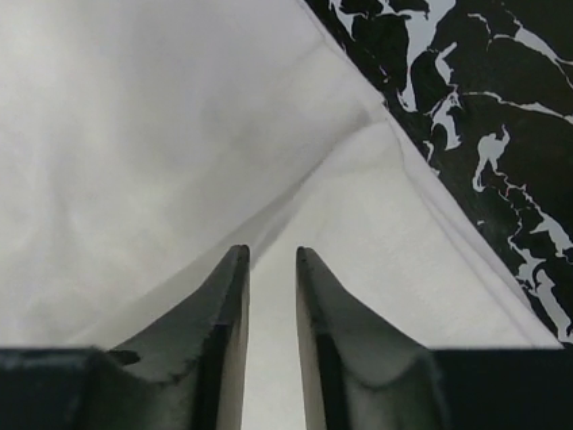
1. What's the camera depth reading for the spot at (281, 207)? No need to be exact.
0.18 metres
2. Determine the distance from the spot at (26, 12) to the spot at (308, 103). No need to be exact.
0.10 metres
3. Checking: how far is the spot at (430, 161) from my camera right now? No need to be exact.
0.18 metres
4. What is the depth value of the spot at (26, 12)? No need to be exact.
0.17 metres
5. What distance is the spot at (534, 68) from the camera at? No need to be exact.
0.18 metres
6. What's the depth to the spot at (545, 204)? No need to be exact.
0.19 metres
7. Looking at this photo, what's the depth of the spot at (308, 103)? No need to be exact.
0.18 metres
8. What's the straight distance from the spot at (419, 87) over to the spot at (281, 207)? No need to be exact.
0.06 metres
